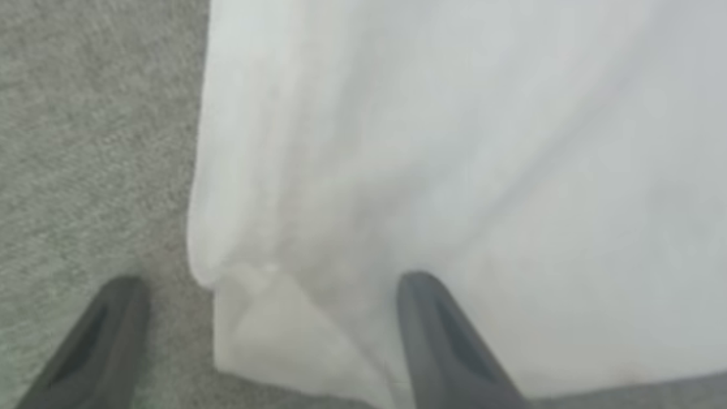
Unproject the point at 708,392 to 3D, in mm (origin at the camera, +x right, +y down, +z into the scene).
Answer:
(54, 30, 104)

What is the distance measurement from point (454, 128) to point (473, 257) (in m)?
0.021

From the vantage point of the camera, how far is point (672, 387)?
0.104 meters

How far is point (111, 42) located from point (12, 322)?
0.162ft

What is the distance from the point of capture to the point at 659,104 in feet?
0.361

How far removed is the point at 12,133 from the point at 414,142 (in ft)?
0.219

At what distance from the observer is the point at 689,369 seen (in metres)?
0.105

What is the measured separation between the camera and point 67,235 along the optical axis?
0.099m

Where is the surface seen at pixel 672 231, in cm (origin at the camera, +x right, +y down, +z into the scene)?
(4.9, 0.4, 10.7)

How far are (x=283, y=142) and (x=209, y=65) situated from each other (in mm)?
18

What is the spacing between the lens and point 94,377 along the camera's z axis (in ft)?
0.253

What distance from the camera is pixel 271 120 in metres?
0.104

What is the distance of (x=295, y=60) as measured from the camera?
10.6cm

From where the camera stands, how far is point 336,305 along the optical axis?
101 mm

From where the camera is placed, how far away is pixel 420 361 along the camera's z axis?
0.088m

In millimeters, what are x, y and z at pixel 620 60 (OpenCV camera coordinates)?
(42, -24, 111)

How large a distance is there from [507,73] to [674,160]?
0.030 metres

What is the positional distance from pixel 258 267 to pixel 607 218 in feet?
0.185
